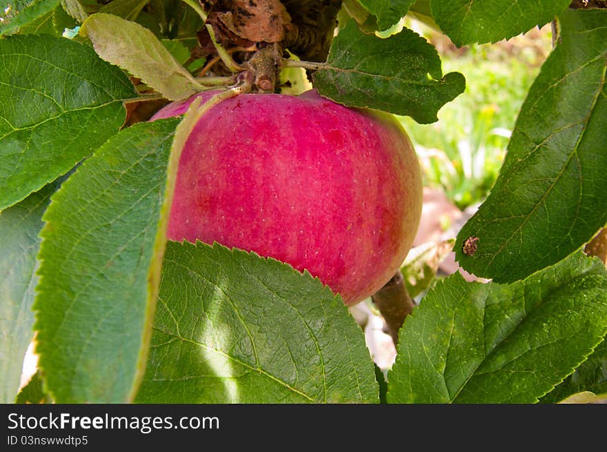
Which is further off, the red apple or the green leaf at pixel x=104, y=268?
The red apple
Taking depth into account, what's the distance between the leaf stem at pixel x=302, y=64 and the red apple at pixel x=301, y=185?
~1.8 in
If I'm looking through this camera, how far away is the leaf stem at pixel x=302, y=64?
~11.8 in
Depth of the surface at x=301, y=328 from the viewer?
~10.8 in
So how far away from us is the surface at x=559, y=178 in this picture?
~10.7 in
